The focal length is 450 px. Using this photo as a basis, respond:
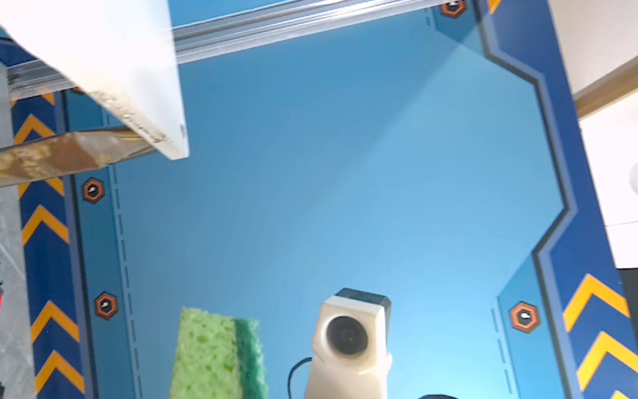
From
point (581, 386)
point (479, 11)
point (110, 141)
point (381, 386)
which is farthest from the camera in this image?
point (479, 11)

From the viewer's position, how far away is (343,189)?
0.793m

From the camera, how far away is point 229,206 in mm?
770

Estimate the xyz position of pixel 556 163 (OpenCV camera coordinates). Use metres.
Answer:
(0.364, -0.051, 0.830)

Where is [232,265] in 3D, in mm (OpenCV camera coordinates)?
(-154, 106, 755)

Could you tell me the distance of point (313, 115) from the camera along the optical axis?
2.651ft

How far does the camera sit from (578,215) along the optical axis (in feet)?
2.689

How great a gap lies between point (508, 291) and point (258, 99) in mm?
504

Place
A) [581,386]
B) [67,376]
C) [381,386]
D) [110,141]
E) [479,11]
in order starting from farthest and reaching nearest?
1. [479,11]
2. [581,386]
3. [67,376]
4. [110,141]
5. [381,386]

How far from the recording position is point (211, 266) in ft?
2.464

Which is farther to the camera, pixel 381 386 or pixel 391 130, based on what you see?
pixel 391 130

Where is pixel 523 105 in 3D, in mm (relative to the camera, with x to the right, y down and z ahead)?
(319, -142, 841)

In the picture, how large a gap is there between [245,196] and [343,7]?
0.345 m

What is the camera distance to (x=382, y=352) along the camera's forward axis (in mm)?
248

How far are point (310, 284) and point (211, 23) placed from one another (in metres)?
0.461

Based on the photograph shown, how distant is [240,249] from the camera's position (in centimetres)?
76.1

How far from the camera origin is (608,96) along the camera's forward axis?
2324 mm

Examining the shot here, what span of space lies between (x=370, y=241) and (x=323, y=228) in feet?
0.261

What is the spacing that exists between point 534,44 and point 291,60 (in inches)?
15.77

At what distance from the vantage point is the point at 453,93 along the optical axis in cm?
83.4

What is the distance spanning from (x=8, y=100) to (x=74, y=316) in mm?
373

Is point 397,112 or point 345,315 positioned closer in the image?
point 345,315

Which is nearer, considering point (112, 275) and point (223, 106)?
point (112, 275)
